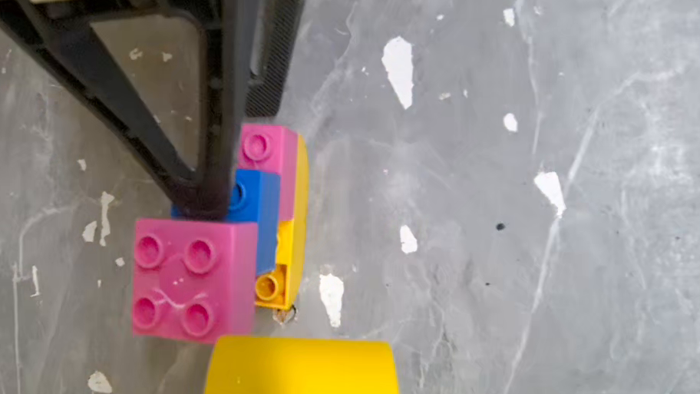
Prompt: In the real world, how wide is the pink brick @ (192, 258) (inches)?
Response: 1.5 in

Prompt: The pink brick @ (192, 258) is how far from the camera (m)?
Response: 0.154 m

